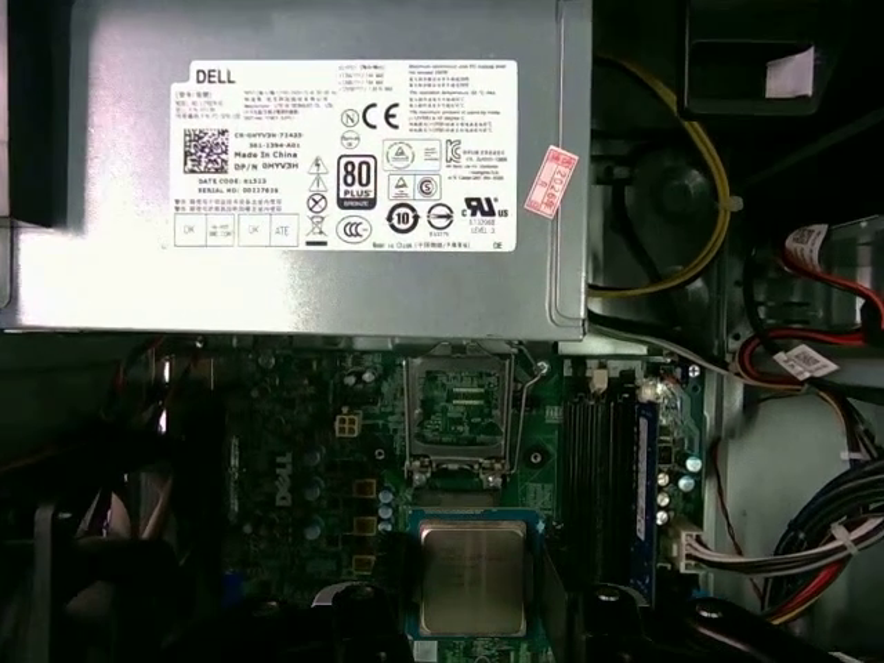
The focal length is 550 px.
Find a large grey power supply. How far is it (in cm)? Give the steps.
Pixel: (290, 166)
Opposite edges: (9, 162), (589, 170)
Apparent size = sqrt((589 - 9)**2 + (170 - 162)**2) = 580 px
Real size ~ 12.4 cm
Distance = focal length * real size / apparent size = 550 * 12.4 / 580 = 11.8 cm
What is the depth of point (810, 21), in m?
0.119
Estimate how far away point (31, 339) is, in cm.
14.3
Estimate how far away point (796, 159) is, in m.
0.222
